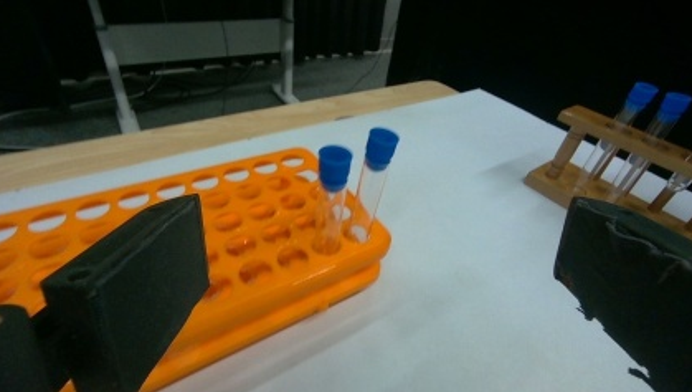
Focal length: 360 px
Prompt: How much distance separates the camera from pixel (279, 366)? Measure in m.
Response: 0.205

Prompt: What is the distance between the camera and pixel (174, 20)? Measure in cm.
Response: 170.5

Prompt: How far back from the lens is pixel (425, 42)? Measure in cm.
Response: 138.3

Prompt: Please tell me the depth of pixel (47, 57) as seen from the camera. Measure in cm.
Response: 121.2

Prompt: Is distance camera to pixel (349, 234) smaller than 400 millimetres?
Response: Yes.

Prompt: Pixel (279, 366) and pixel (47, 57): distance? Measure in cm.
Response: 151.4

